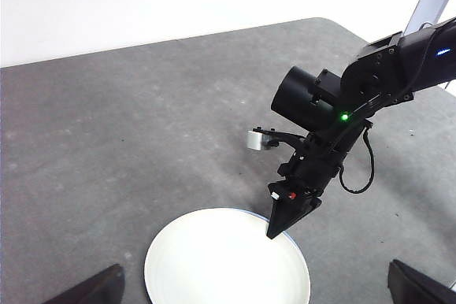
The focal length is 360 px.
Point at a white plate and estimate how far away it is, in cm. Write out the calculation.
Location: (228, 287)
Edge pixels: (147, 289), (308, 273)
Size in the image = √((308 - 147)² + (289 - 273)²) = 162 px
Actual size ≈ 20.3 cm
Distance = focal length × actual size / size in the image = 360 × 20.3 / 162 = 45.1 cm
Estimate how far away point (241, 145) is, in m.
0.649
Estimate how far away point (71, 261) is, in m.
0.440
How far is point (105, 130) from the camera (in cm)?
60.9
